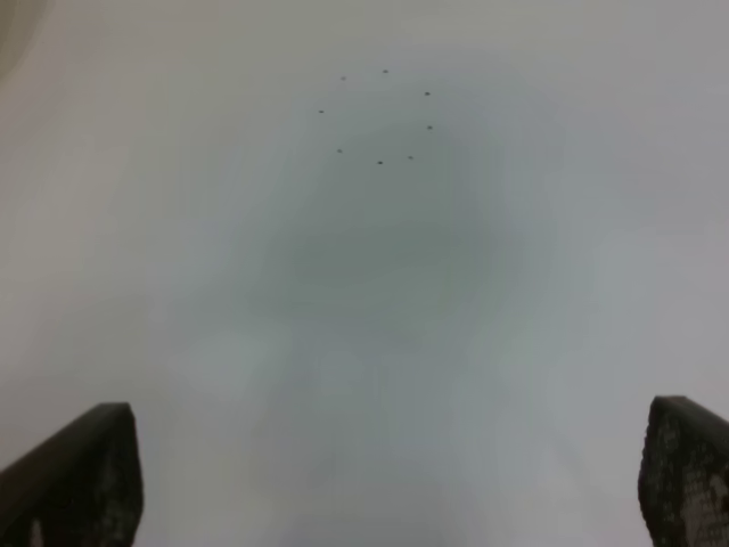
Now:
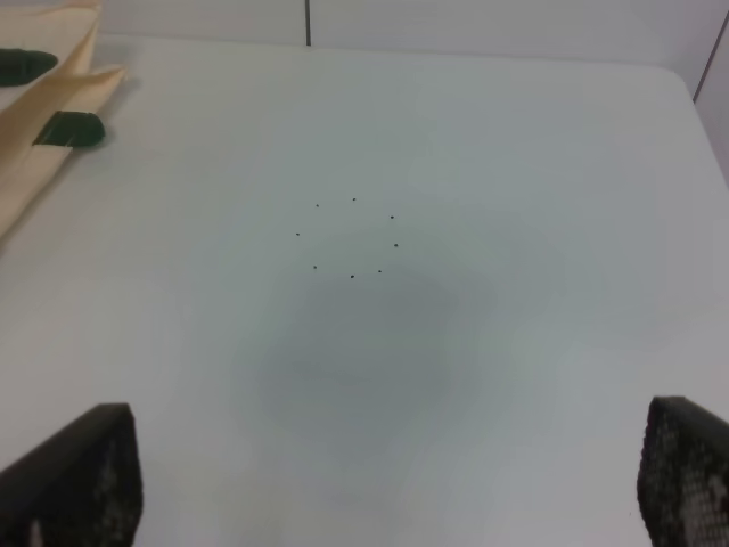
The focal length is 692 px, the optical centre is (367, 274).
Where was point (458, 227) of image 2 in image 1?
[500, 107]
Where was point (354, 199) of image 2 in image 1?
[383, 71]
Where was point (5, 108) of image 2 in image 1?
out of view
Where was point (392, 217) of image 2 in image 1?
[427, 93]
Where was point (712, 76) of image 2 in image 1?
out of view
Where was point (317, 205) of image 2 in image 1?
[340, 77]
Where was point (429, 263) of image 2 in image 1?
[466, 150]
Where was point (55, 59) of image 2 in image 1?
out of view
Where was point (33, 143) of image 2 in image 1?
out of view
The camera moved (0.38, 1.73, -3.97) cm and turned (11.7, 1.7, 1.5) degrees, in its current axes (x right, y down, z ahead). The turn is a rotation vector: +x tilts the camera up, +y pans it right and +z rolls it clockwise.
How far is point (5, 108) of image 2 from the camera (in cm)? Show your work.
Match in image 1: out of view, so can't triangulate
Depth by eye ~ 50.3 cm
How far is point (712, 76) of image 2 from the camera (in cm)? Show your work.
Match in image 1: out of view, so can't triangulate
Depth by eye ~ 63.4 cm
